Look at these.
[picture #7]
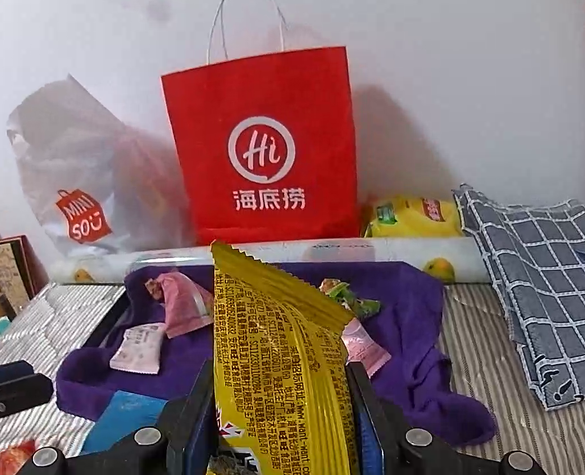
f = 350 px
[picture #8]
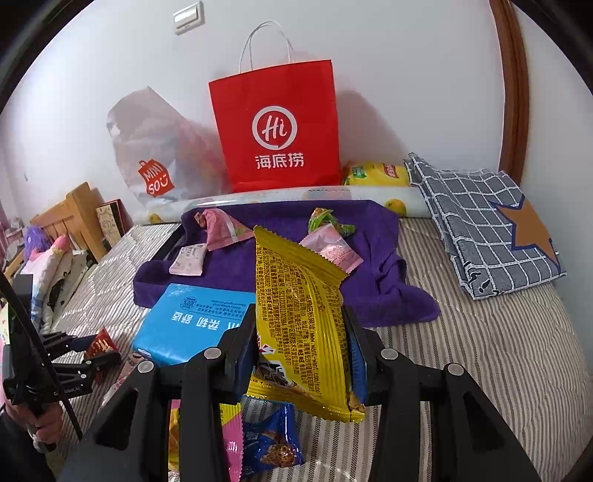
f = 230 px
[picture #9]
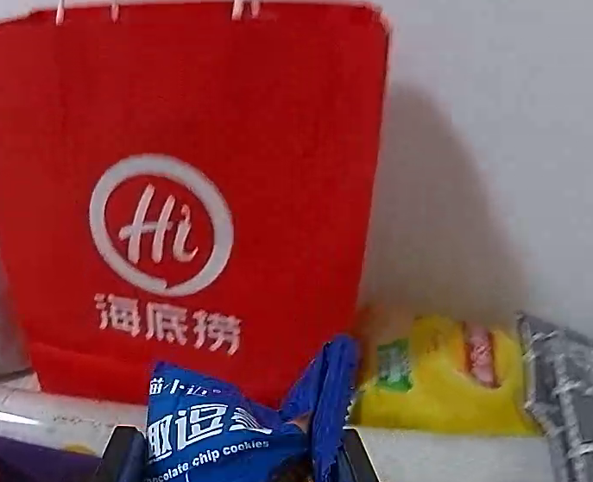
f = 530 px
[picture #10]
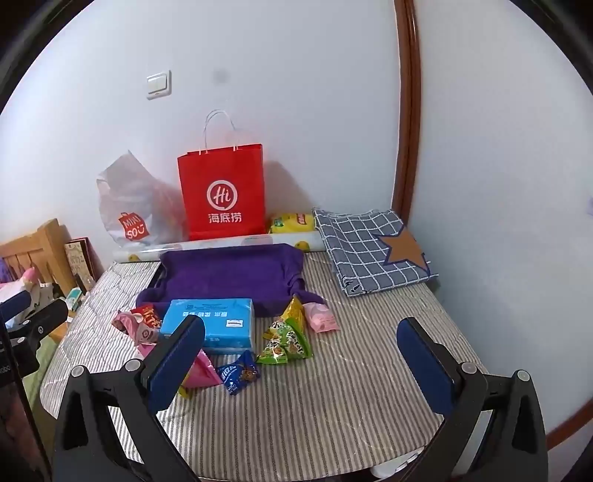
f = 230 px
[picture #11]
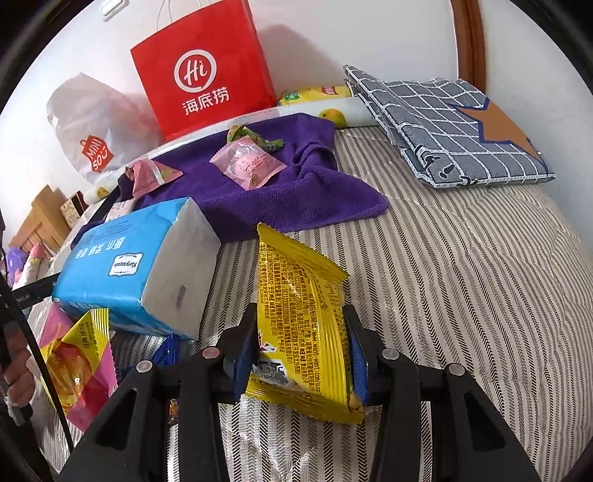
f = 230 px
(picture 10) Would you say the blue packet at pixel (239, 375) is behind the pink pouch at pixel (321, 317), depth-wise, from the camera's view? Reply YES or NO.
NO.

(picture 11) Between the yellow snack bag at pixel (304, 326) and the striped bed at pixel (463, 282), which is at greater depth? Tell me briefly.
The striped bed sits farther back.

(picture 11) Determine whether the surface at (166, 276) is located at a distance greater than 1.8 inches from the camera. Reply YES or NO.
YES.

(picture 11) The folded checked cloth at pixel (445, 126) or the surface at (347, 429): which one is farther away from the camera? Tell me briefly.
The folded checked cloth at pixel (445, 126) is deeper.

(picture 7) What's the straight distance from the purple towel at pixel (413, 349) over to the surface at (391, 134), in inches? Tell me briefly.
About 13.6 inches, straight-line.

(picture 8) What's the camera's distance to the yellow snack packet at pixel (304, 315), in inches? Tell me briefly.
About 3.6 inches.

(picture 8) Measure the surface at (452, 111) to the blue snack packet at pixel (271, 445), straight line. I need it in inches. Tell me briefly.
Roughly 25.5 inches in a straight line.

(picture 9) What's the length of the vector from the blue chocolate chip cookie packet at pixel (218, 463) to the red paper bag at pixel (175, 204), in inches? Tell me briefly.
~7.5 inches

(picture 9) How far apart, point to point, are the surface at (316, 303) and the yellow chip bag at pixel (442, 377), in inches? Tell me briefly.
5.0 inches or so.

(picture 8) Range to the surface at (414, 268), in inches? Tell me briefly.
Somewhere near 11.0 inches.

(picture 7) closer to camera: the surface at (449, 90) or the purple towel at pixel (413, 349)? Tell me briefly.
The purple towel at pixel (413, 349), it seems.

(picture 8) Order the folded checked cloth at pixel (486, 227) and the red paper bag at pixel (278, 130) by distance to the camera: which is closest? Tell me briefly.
Going with the folded checked cloth.

